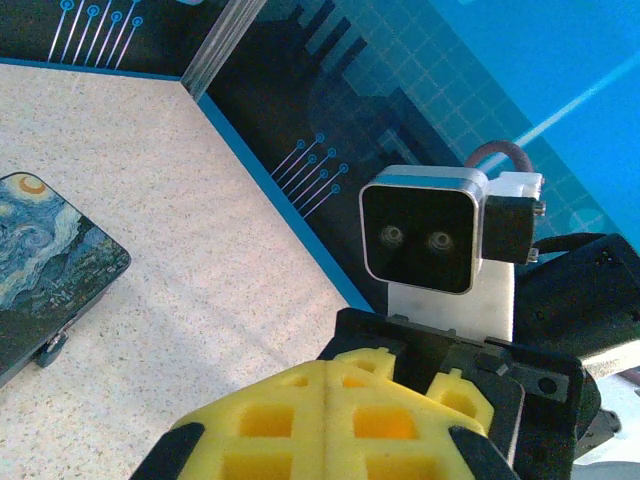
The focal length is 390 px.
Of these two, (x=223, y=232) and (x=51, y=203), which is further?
(x=223, y=232)

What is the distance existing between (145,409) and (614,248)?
406 mm

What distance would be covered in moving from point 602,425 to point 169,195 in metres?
0.546

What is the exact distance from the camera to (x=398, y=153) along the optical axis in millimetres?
673

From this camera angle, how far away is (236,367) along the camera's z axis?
48.0 cm

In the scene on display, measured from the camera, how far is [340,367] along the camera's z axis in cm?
8.5

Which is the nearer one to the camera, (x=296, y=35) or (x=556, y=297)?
(x=556, y=297)

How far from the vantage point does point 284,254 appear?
0.674 meters

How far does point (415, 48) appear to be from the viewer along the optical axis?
0.615 meters

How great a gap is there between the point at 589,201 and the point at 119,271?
0.623m

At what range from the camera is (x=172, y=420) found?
0.394 meters

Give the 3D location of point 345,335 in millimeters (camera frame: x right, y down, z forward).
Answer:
(10, 39, 158)

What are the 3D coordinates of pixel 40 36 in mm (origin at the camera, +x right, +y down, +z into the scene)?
(-387, -281, 534)

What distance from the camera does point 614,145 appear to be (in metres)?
0.532

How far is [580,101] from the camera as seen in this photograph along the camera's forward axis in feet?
1.760

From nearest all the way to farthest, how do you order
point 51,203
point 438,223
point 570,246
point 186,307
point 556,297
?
point 438,223 → point 556,297 → point 570,246 → point 51,203 → point 186,307

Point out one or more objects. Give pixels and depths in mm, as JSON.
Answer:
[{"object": "tin", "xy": [50, 271], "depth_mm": 322}]

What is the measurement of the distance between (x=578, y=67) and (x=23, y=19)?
29.23 inches
